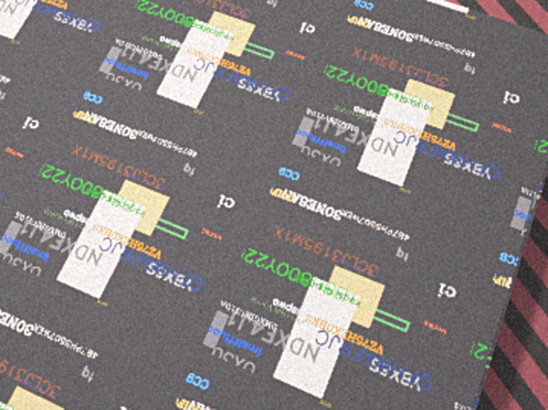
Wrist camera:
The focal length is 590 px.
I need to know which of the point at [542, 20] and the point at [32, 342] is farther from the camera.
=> the point at [542, 20]
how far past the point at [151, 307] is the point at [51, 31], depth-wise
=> 1.0in
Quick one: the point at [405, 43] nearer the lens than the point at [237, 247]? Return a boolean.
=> false
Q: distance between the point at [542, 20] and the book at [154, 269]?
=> 5.9in
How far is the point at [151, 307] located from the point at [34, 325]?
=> 1.1in
